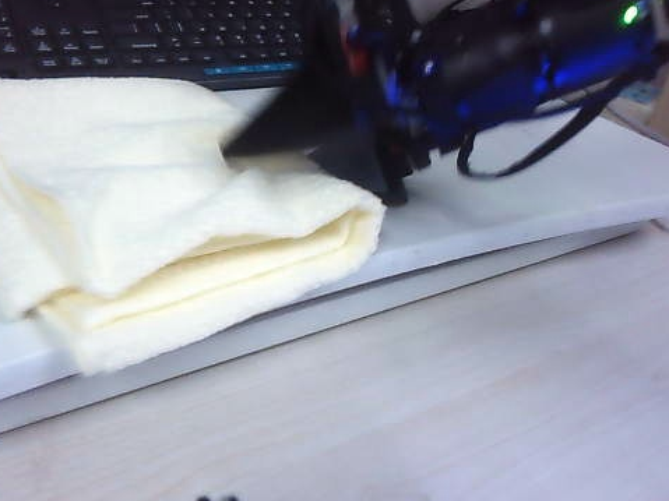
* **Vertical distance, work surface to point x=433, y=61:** 9.8cm
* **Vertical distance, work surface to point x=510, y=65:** 10.3cm
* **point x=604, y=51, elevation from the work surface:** 11.4cm
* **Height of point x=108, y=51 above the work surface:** 2.4cm
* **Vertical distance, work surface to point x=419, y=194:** 0.0cm
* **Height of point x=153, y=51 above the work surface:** 2.3cm
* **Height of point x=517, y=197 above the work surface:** 0.0cm
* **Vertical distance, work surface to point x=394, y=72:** 9.1cm
